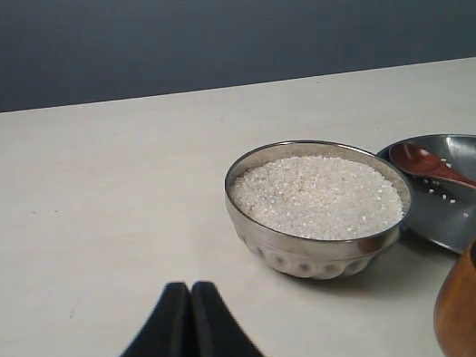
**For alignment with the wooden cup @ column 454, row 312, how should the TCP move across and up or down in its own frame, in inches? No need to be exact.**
Right by 6 inches, down by 3 inches.

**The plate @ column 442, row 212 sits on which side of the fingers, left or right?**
Right.

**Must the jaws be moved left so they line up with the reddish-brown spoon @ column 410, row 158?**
No.

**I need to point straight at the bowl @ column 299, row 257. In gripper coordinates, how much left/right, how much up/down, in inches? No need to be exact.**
Right by 3 inches, down by 3 inches.

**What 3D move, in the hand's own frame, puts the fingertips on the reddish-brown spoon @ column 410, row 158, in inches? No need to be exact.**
Right by 9 inches, down by 2 inches, forward by 13 inches.

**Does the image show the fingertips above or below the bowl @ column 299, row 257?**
Below.

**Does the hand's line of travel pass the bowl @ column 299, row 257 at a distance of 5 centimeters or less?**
No.

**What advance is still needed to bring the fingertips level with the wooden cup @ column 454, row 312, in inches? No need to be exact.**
5 inches.

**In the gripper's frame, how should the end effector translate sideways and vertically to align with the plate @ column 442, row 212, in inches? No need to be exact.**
Right by 9 inches, down by 3 inches.

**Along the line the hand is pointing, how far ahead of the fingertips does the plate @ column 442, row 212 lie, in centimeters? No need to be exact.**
27 centimeters.

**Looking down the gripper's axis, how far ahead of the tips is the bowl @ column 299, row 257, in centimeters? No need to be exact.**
16 centimeters.

